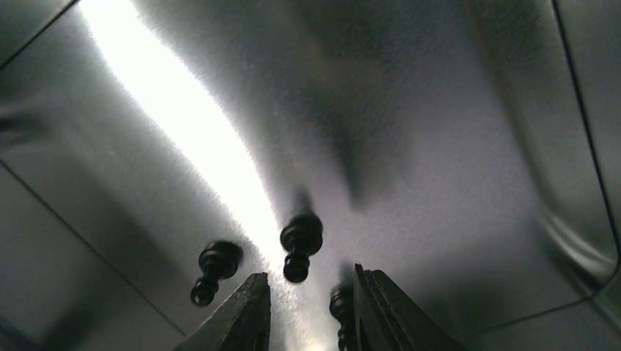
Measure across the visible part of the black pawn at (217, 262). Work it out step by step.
Physical size ≈ 2.6 cm
Endpoints: (190, 296), (234, 243)
Size in the image = √((234 − 190)² + (296 − 243)²) = 69 px
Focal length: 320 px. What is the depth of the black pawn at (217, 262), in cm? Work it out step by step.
Distance = focal length × physical size ÷ size in the image = 320 × 2.6 ÷ 69 = 12.1 cm
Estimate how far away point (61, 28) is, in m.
0.096
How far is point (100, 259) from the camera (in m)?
0.134
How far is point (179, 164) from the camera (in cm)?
11.3
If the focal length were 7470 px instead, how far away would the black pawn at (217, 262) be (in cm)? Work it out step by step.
Distance = focal length × physical size ÷ size in the image = 7470 × 2.6 ÷ 69 = 281.5 cm
